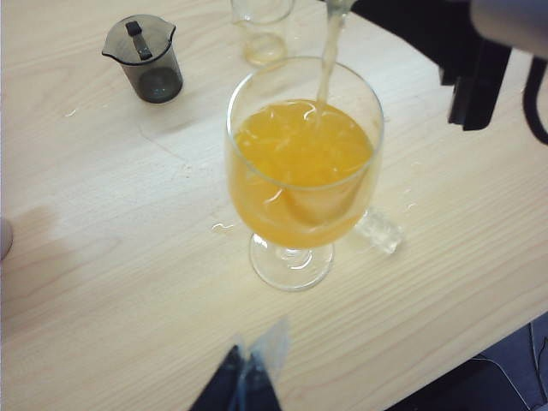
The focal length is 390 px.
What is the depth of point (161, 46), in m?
0.381
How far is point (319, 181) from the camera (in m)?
0.177
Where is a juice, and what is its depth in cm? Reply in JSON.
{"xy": [280, 190], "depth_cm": 16.2}
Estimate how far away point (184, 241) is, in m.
0.344
